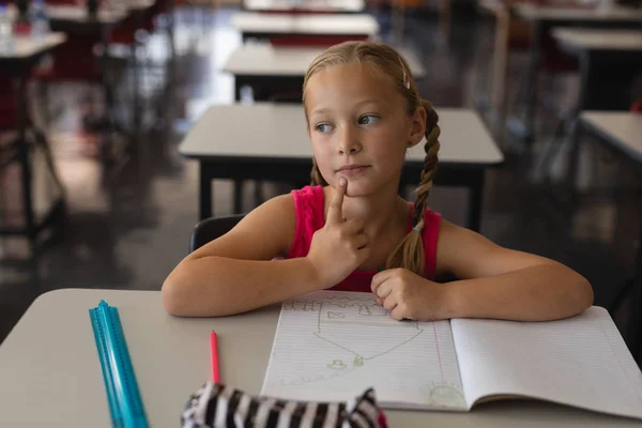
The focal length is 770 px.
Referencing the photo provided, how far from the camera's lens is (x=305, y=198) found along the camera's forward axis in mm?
1278

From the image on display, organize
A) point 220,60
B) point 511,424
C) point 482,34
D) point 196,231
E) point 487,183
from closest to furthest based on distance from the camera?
point 511,424 → point 196,231 → point 487,183 → point 220,60 → point 482,34

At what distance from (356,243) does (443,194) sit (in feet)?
9.67

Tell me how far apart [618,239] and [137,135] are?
3.01 meters

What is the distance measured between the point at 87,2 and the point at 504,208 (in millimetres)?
2881

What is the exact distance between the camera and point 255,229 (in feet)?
4.00

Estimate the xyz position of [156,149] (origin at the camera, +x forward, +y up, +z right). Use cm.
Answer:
(470, 40, -100)

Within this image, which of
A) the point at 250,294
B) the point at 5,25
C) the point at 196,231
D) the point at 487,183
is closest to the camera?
the point at 250,294

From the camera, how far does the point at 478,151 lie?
2107mm

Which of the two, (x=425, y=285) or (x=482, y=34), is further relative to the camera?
(x=482, y=34)

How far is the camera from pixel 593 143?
495cm

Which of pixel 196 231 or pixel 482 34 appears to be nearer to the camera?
pixel 196 231

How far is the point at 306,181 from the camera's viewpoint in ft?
6.94

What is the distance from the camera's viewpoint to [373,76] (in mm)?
1136

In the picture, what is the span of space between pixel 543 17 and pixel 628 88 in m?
0.84

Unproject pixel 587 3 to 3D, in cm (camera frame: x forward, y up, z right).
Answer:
(657, 179, 228)

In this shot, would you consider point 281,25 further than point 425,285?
Yes

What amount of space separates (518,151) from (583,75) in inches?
32.9

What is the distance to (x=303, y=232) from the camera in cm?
126

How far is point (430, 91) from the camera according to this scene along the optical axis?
6.52 metres

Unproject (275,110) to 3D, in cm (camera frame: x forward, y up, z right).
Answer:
(254, 34, -15)

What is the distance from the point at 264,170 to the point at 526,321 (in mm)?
1147

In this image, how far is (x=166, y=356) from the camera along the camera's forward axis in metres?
0.93
